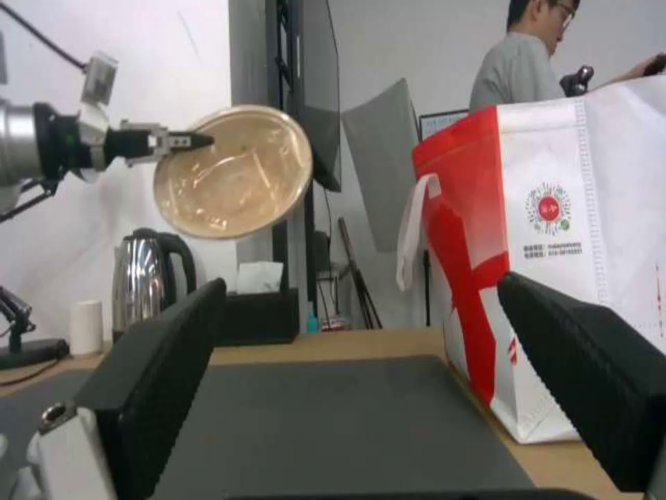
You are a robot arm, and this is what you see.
Q: What distance separates pixel (157, 46) from pixel (629, 98)?
[A] 227 millimeters [B] 641 millimeters [C] 1076 millimeters [D] 382 millimeters
A: [C] 1076 millimeters
Q: What distance separates pixel (515, 235) from pixel (555, 442)?
[A] 251 millimeters [B] 174 millimeters
A: [B] 174 millimeters
Q: What distance separates pixel (560, 174) from pixel (240, 332)?
[A] 1971 millimeters [B] 709 millimeters [C] 1182 millimeters
A: [B] 709 millimeters
Q: Which is more close to camera, pixel (555, 442) or pixel (157, 46)?
[A] pixel (555, 442) [B] pixel (157, 46)
A: [A] pixel (555, 442)
Q: 200 millimeters: is pixel (515, 235) farther than that from the camera?
[A] Yes [B] No
A: [A] Yes
Q: Relative to pixel (629, 98), how far back does pixel (240, 332) sit?
[A] 962 millimeters [B] 483 millimeters
A: [B] 483 millimeters
Q: What depth would a depth sensor at the camera report for pixel (560, 174)?
[A] 3657 millimeters [B] 795 millimeters [C] 371 millimeters [D] 1706 millimeters
A: [C] 371 millimeters
Q: Looking at this photo, what's the depth of pixel (329, 391)?
[A] 1349 millimeters [B] 543 millimeters [C] 856 millimeters
A: [B] 543 millimeters
